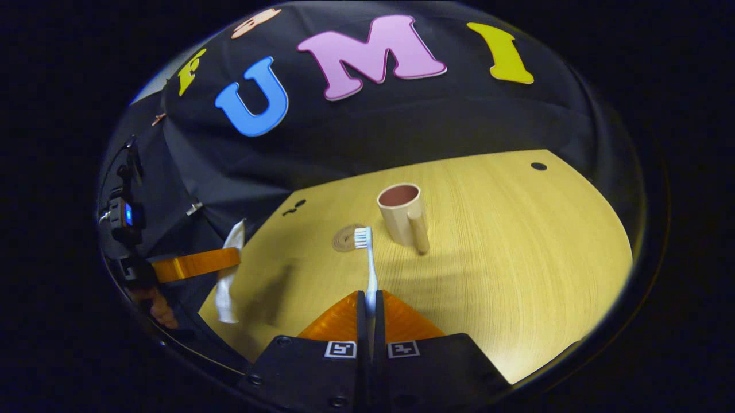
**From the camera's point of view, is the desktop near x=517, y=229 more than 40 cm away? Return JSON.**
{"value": false}

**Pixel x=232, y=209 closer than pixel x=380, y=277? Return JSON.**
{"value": false}

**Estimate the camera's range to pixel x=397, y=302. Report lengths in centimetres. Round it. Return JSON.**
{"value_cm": 11}

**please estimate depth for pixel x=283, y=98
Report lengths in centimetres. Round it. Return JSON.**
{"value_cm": 43}

